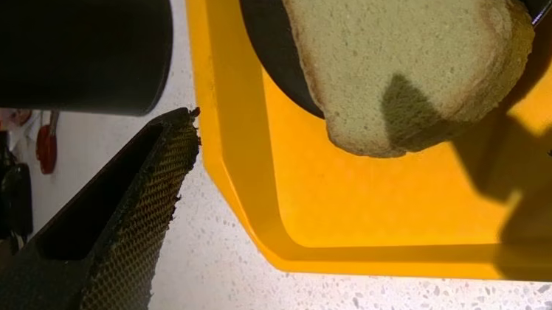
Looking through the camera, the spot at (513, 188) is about 175 millimetres away.
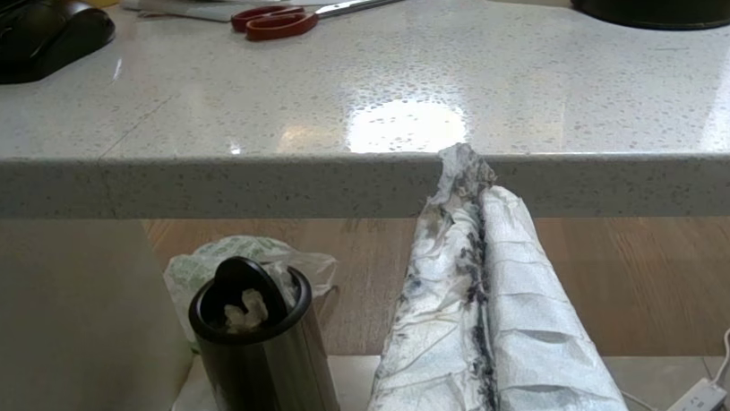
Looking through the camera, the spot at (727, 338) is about 1234 millimetres away.
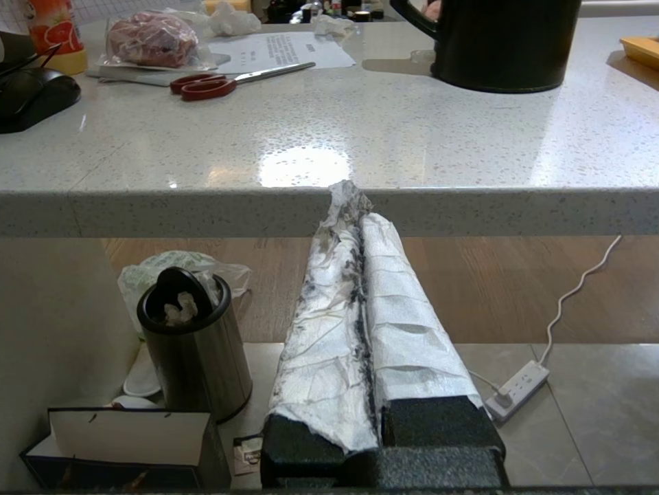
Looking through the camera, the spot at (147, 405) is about 1063 millimetres away.
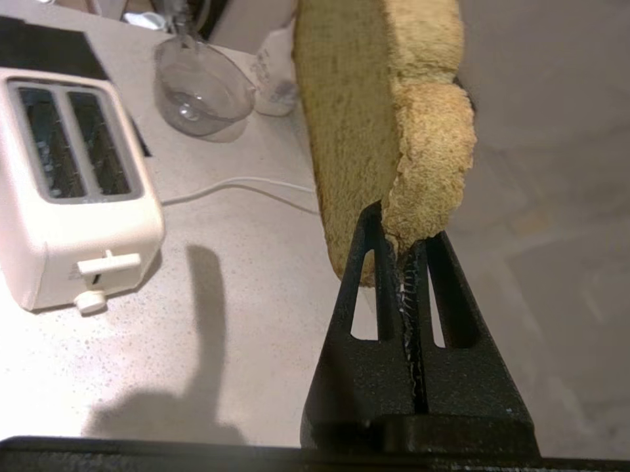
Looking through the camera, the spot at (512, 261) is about 589 millimetres away.
